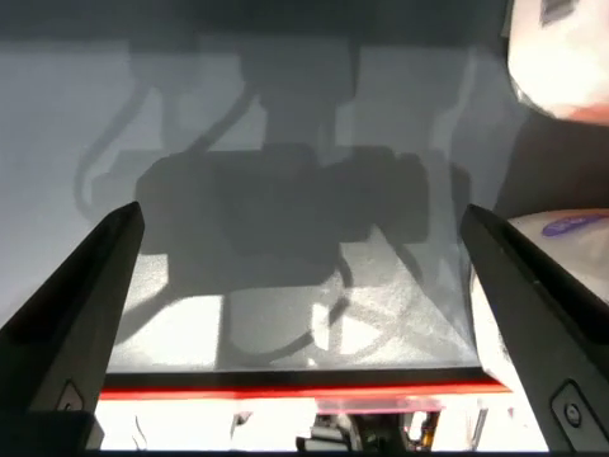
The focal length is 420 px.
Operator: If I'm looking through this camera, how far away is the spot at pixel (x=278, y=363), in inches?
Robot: 6.8 inches
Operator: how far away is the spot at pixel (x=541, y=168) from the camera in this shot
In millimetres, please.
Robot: 179 millimetres
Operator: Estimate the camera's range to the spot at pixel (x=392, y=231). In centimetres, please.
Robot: 17.4 centimetres
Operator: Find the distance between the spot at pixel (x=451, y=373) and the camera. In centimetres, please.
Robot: 19.0 centimetres
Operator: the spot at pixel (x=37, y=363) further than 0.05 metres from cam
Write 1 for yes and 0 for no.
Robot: 1
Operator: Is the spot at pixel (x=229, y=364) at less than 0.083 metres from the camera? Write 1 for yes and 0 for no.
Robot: 0
